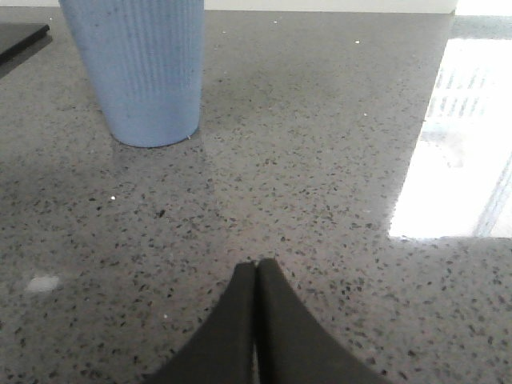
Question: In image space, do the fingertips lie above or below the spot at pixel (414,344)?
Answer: Above

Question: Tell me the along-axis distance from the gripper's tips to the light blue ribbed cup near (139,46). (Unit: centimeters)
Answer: About 10.7 cm

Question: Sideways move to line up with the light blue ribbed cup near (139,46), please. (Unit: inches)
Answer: Left: 2.3 in

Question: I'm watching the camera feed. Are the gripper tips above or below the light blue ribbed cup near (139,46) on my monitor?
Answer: Below

